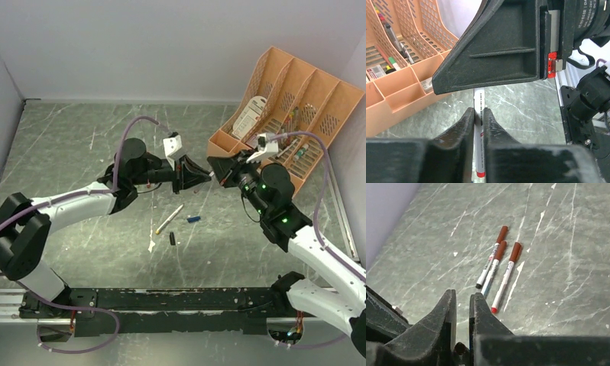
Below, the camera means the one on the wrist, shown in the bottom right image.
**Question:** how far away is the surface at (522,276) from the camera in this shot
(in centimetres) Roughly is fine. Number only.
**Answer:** 47

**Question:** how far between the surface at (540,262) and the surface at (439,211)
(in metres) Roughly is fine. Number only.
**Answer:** 0.38

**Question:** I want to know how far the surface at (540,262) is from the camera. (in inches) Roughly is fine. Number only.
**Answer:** 18

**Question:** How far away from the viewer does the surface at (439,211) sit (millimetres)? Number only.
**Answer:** 738

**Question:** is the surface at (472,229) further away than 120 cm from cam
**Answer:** No

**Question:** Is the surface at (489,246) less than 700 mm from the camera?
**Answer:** Yes

